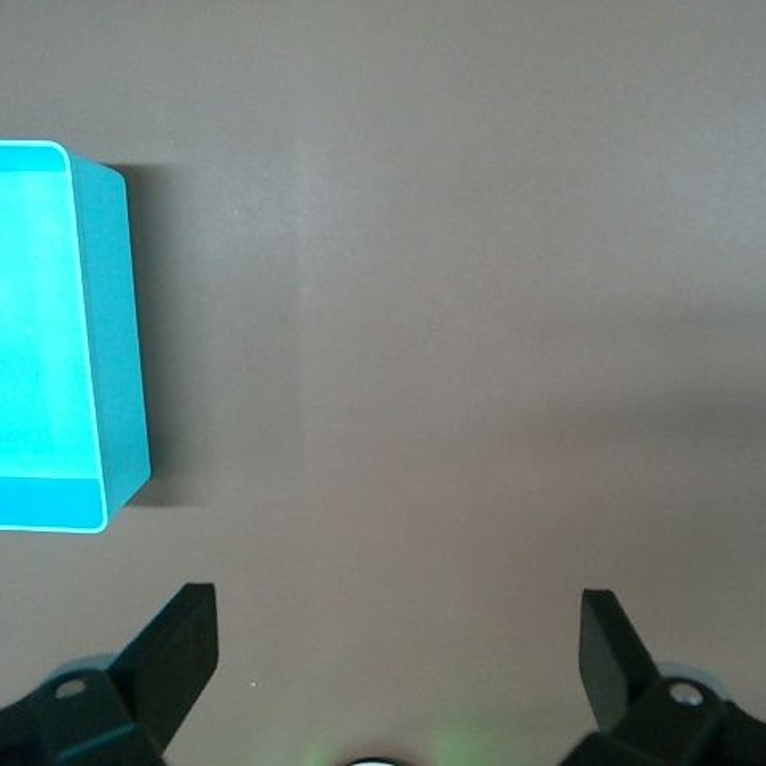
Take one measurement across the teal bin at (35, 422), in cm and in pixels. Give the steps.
Actual size ≈ 32.6 cm
Edge pixels: (36, 141), (36, 529)
Size in pixels = 529 - 141 = 388 px
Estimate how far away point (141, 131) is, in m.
0.56
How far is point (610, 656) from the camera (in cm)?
12.3
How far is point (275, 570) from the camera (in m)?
0.65
